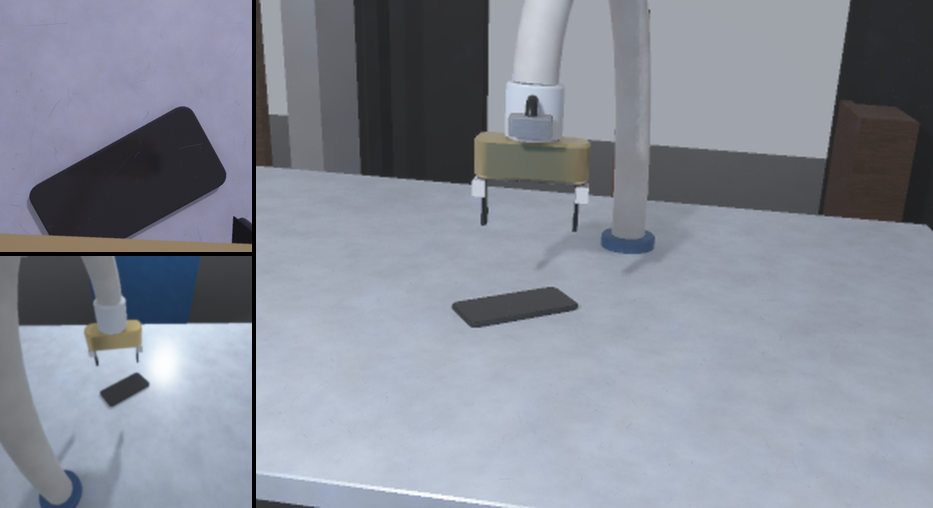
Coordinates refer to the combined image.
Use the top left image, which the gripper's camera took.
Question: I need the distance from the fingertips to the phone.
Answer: Straight-line range from the fingertips to the phone: 0.108 m.

